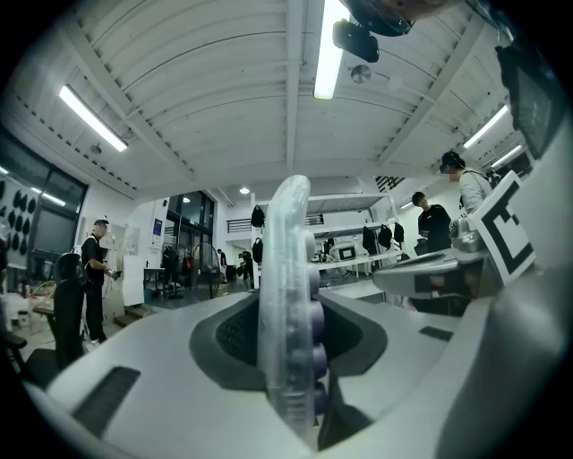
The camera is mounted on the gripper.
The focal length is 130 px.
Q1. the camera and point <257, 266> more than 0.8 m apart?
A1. Yes.

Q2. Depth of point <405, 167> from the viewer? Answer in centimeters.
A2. Approximately 241.0 cm.

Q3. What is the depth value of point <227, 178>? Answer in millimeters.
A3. Approximately 2326 mm.

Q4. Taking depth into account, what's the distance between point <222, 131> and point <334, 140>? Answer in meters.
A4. Approximately 1.693 m.

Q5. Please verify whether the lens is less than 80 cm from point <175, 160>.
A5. No.

